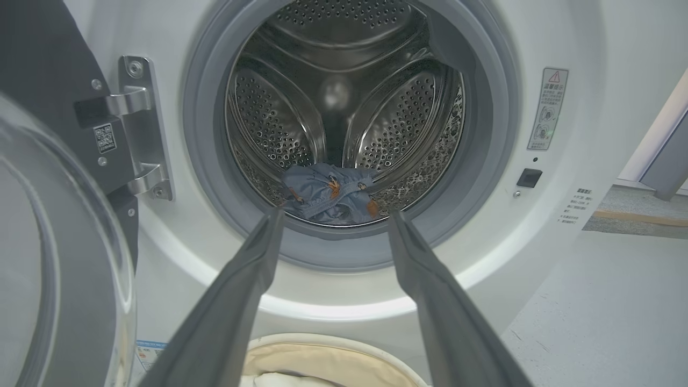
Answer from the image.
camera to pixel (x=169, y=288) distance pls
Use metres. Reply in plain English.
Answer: In this image, the depth of pixel (x=169, y=288) is roughly 0.341 metres.
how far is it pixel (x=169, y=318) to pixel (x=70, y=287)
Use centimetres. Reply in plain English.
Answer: A string stretched from pixel (x=169, y=318) to pixel (x=70, y=287) would measure 24.1 centimetres.
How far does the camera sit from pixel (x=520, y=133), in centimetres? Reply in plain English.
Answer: The distance between the lens and pixel (x=520, y=133) is 26.7 centimetres.
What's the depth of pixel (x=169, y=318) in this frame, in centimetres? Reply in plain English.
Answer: Relative to the camera, pixel (x=169, y=318) sits at a depth of 37.5 centimetres.
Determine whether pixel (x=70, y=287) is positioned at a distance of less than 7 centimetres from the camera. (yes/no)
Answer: No
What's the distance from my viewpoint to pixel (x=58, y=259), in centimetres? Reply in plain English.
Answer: From the viewpoint of this photo, pixel (x=58, y=259) is 16.8 centimetres away.
